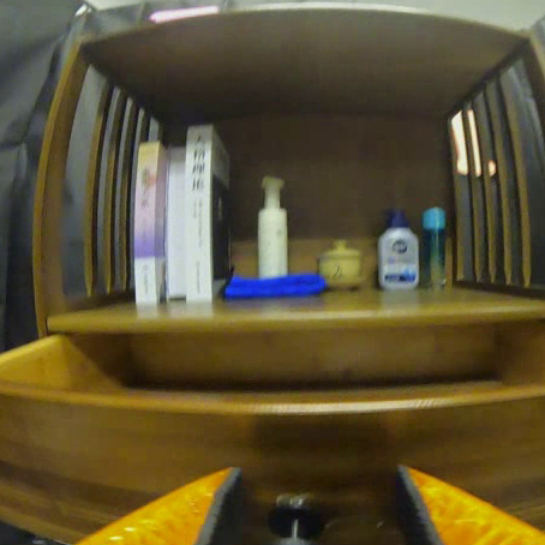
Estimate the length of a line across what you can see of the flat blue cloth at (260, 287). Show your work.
Physical size ≈ 13.7 cm
Edge pixels: (223, 289), (326, 285)
Size in pixels = sqrt((326 - 223)^2 + (289 - 285)^2) = 103 px
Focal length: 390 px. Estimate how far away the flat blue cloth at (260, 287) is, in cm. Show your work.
Depth = focal length * physical size / size in pixels = 390 * 13.7 / 103 = 51.9 cm
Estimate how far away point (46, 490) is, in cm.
17.0
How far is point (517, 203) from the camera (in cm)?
43.1
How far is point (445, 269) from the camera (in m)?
0.663
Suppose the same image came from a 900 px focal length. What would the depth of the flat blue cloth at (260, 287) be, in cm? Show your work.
Depth = focal length * physical size / size in pixels = 900 * 13.7 / 103 = 119.7 cm
